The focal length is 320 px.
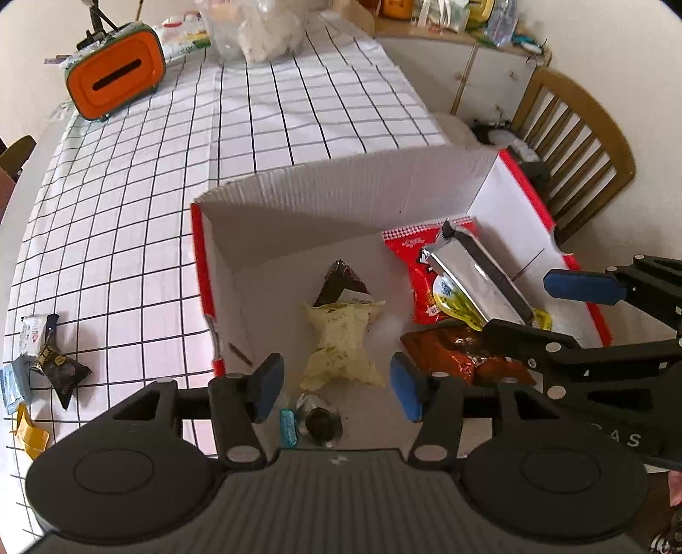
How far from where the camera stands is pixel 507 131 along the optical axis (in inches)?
32.60

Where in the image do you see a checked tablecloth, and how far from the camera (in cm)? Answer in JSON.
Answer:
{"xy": [264, 106], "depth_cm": 42.7}

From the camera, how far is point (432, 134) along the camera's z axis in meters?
0.413

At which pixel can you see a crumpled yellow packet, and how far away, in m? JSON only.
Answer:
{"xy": [341, 345], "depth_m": 0.235}

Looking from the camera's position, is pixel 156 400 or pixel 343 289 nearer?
pixel 156 400

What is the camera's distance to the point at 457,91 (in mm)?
729

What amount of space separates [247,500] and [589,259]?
1004 millimetres

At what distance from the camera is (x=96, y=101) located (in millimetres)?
377

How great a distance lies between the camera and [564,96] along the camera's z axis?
62.2cm

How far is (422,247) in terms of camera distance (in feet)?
0.886

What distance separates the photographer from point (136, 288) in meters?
0.294

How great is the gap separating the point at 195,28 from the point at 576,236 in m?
1.194

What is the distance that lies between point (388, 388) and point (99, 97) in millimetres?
643

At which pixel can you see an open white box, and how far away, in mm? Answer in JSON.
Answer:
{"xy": [341, 183], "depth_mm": 252}

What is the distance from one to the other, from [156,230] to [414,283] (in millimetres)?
291

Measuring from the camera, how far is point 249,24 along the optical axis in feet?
1.314

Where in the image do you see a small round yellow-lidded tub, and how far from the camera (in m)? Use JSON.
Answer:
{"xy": [448, 293], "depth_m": 0.260}

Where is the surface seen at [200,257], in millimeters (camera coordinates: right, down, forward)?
(-90, -17, 197)

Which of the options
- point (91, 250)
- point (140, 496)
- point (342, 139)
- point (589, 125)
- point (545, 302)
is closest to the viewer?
point (140, 496)

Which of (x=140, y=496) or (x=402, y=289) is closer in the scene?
(x=140, y=496)

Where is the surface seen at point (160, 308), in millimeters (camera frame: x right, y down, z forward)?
(-180, 25, 287)

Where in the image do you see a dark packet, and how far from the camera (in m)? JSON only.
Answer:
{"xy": [341, 281], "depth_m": 0.260}

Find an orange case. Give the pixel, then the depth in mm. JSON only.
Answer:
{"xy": [114, 76], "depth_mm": 369}
